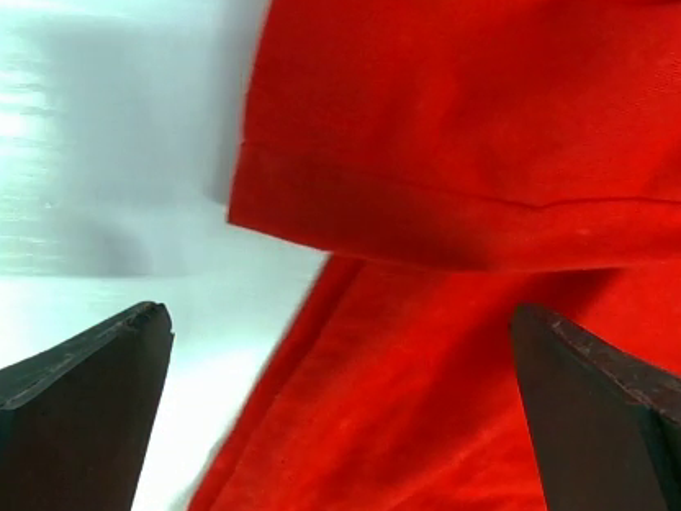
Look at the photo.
The spot at pixel (259, 271) closer than 40 centimeters to the lens? Answer yes or no.
Answer: yes
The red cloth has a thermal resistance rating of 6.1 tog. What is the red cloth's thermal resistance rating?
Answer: 6.1 tog
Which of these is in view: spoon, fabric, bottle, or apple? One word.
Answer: Fabric
Roughly how much farther back than the point seen at (524, 120) is the spot at pixel (496, 428) (cm)? Answer in a sentence.
Answer: In this image, the spot at pixel (496, 428) is behind the point seen at (524, 120) by roughly 5.1 centimeters.
Which is farther from the spot the photo was taken from, the spot at pixel (621, 195) or the spot at pixel (616, 35)? Answer in a sentence.
Answer: Between the spot at pixel (621, 195) and the spot at pixel (616, 35), the greater distance from the camera belongs to the spot at pixel (621, 195).
Okay, how far behind the spot at pixel (308, 295) does the spot at pixel (311, 497) sit (cm)? Answer in a sentence.
Answer: Compared with the spot at pixel (308, 295), the spot at pixel (311, 497) is farther from the lens by 3.0 centimeters.
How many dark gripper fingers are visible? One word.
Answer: Two
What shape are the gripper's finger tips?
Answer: Tapered, with blunt ends
